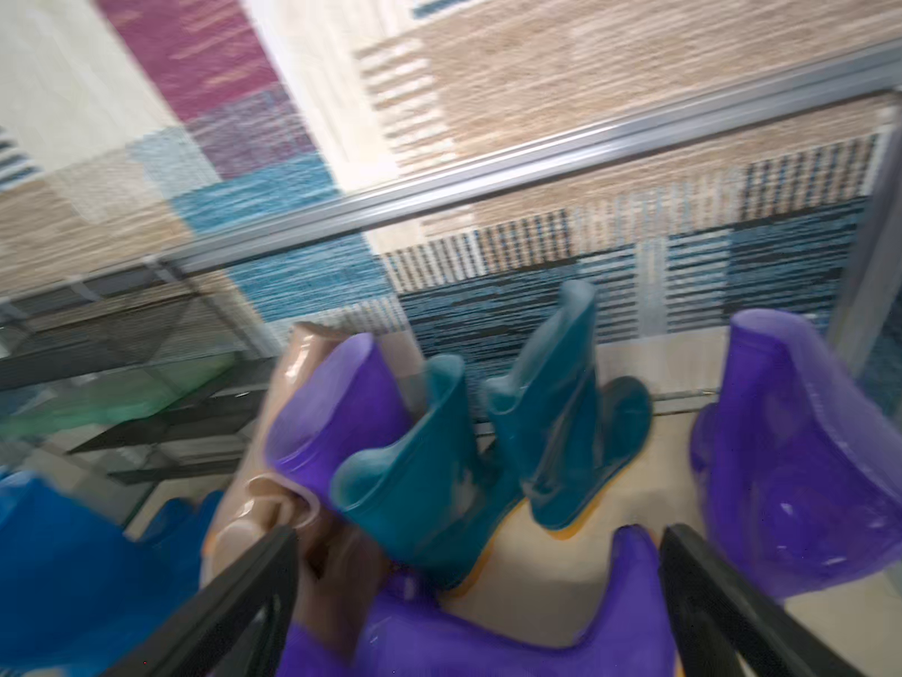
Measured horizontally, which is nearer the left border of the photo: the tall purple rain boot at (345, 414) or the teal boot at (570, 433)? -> the tall purple rain boot
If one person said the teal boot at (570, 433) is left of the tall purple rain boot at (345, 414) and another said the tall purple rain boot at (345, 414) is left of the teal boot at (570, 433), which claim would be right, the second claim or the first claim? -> the second claim
